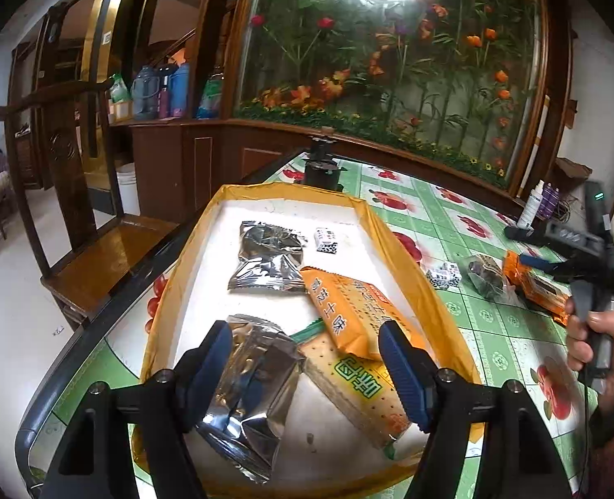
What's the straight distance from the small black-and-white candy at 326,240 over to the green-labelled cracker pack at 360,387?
About 17.1 cm
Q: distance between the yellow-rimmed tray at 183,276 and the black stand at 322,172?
About 27.2 cm
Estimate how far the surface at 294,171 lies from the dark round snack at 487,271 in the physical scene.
About 40.6 cm
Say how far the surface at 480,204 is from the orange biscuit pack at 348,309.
About 74.4 cm
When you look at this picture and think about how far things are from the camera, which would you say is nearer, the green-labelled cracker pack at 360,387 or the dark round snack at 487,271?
The green-labelled cracker pack
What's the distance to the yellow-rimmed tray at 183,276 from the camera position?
About 17.4 cm
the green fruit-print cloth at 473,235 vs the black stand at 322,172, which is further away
The green fruit-print cloth
